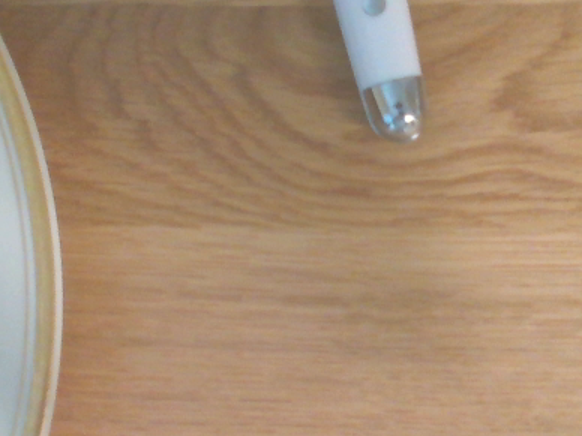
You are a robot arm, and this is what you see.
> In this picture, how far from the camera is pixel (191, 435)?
0.202 m
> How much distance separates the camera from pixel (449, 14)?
0.201 m
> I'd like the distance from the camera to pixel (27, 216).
0.181 m
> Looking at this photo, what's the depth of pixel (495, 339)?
0.200 m
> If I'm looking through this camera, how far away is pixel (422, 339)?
0.200 m
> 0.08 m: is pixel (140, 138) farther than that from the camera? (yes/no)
Yes
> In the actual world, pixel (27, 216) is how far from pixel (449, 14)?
0.100 m
